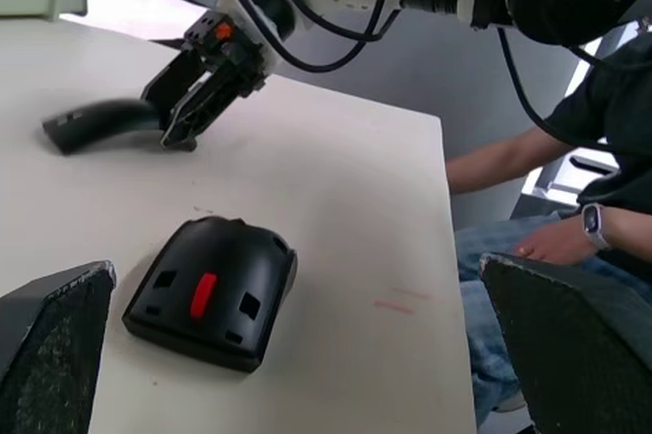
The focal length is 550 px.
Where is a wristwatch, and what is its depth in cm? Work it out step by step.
Pixel: (593, 213)
Edge pixels: (589, 205), (599, 250)
Apparent size = √((599 - 589)² + (250 - 205)²) = 46 px
Physical size ≈ 6.9 cm
Depth = focal length × physical size / apparent size = 550 × 6.9 / 46 = 82.5 cm
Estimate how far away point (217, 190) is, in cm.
36.1
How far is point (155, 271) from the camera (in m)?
0.233
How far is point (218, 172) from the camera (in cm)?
38.9
